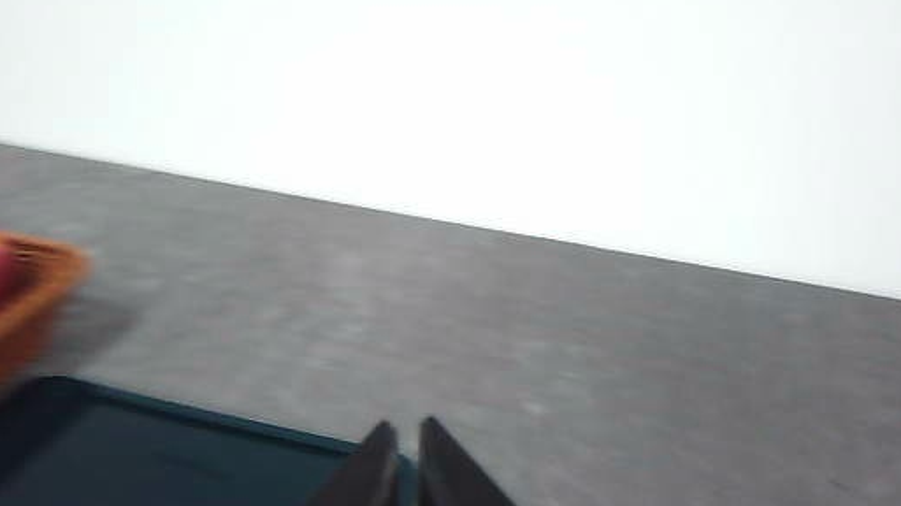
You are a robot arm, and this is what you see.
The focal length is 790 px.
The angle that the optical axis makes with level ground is 26 deg.
